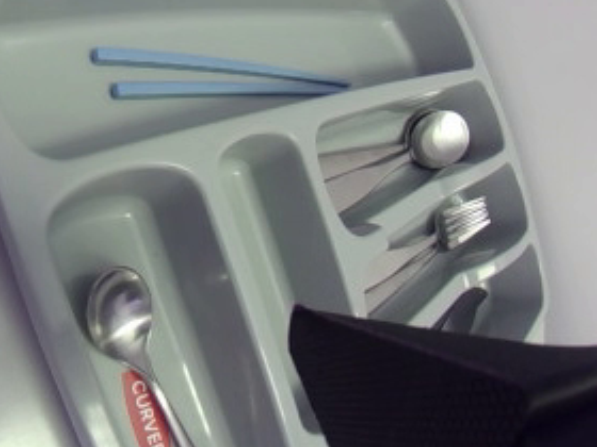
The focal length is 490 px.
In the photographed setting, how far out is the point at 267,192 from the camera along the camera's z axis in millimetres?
213

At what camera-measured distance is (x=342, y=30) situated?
32.8cm

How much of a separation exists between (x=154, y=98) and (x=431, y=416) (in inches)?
7.22

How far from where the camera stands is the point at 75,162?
0.462 feet

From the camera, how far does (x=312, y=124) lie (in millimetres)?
207

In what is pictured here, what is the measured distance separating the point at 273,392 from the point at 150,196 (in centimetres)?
8.8

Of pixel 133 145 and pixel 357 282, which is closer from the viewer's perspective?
pixel 133 145

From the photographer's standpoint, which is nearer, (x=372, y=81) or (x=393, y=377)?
(x=393, y=377)

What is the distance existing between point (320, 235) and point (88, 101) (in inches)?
4.45

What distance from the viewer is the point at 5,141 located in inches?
5.03

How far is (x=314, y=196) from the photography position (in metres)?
0.20

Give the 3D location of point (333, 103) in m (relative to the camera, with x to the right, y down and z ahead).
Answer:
(0.018, -0.054, 0.219)

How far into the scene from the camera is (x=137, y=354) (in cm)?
17.1

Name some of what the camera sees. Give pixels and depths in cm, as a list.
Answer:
- drawer organizer (186, 9): 22.1 cm

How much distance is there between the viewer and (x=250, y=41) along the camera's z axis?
259mm

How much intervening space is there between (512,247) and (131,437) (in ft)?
0.94

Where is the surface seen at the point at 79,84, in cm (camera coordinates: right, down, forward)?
(-8.9, -5.9, 18.1)

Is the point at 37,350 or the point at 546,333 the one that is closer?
the point at 37,350
